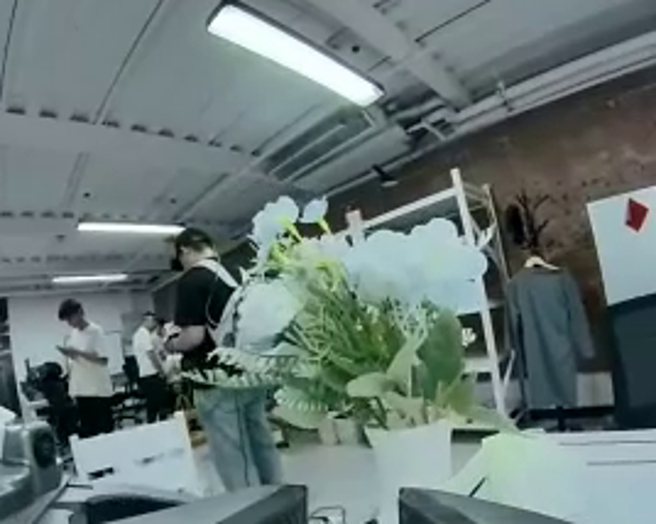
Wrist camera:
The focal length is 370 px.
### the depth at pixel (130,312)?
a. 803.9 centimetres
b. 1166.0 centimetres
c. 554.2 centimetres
c

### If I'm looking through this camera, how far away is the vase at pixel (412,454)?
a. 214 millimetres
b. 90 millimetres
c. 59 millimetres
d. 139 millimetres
a

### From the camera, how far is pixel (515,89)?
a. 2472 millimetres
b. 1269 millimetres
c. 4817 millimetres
a

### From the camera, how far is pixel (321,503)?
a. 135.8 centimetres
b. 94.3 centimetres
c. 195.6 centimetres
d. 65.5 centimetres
c

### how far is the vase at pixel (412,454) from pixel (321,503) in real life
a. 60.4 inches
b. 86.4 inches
b

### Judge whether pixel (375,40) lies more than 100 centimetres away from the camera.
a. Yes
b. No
a

